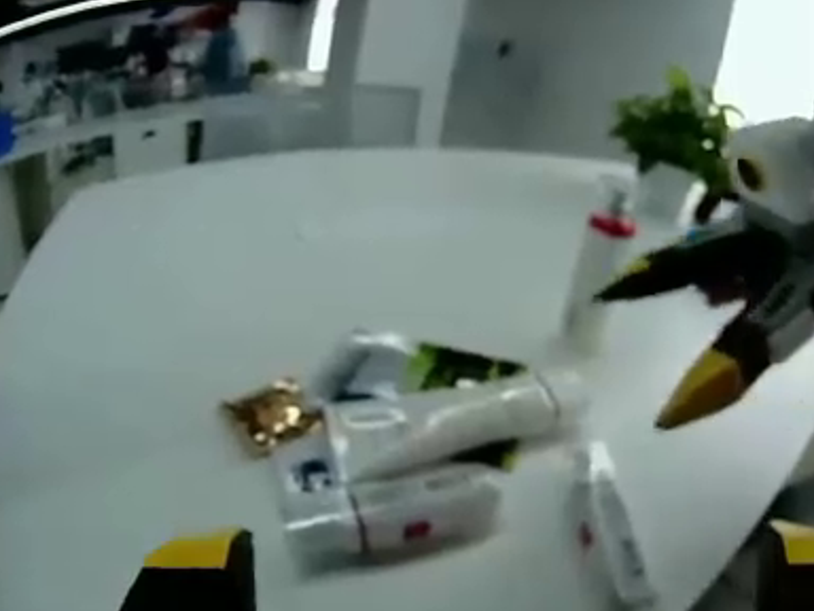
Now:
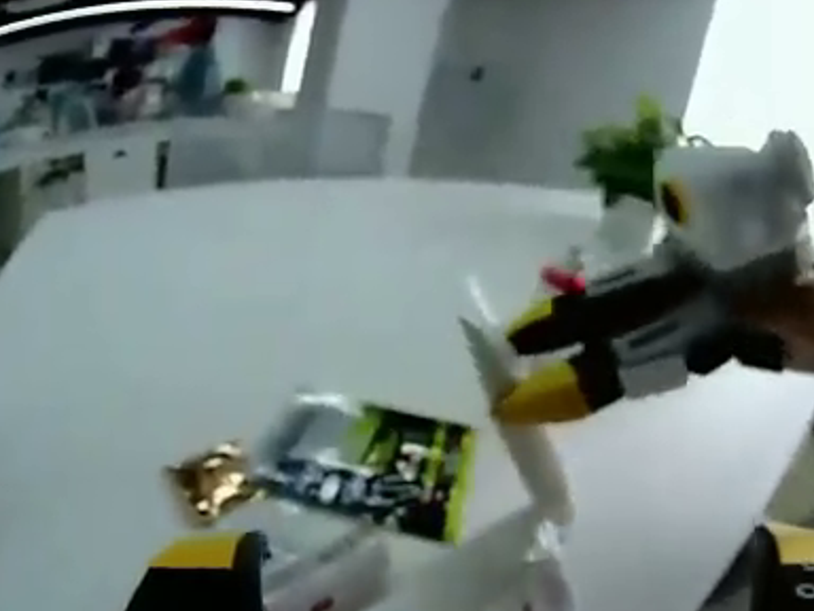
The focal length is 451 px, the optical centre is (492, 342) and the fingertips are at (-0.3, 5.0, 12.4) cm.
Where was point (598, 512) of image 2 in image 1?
[647, 442]
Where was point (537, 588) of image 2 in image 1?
[593, 508]
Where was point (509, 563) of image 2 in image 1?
[564, 486]
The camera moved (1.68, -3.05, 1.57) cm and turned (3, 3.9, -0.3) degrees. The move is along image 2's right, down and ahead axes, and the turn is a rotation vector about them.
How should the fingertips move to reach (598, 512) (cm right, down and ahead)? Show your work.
Match in image 1: (647, 442)
Lens distortion: too large to triangulate
Estimated depth ~ 32.2 cm
Right of the camera ~ 8.2 cm
Down from the camera ~ 13.0 cm
Offset = (right, down, depth) - fingertips = (8.2, 13.0, 32.2) - (-0.3, 5.0, 12.4) = (8.5, 8.0, 19.8) cm
Would closing now pinch that exact spot? no
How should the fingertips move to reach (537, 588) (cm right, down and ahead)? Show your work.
Match in image 1: (593, 508)
Lens distortion: too large to triangulate
Estimated depth ~ 22.7 cm
Right of the camera ~ 2.5 cm
Down from the camera ~ 13.9 cm
Offset = (right, down, depth) - fingertips = (2.5, 13.9, 22.7) - (-0.3, 5.0, 12.4) = (2.8, 8.9, 10.3) cm
Would closing now pinch that exact spot? no
